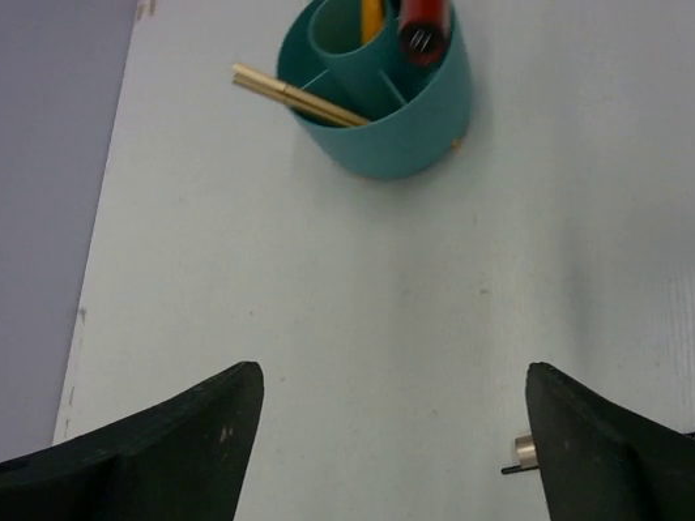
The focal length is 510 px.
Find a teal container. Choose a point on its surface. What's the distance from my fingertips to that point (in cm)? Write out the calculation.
Where the fingertips would meet: pixel (392, 376), depth ≈ 14.9 cm
Teal container: pixel (416, 107), depth ≈ 36.1 cm
Ahead = object depth - fingertip depth = 36.1 - 14.9 = 21.2 cm
Right of the fingertips ≈ 0.8 cm
Down from the fingertips ≈ -16.7 cm
Total distance = √(ahead² + right² + down²) = √(21.2² + 0.8² + (-16.7)²) = 27.0 cm
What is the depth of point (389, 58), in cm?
36.6
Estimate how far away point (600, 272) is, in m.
0.38
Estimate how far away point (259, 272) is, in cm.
47.1
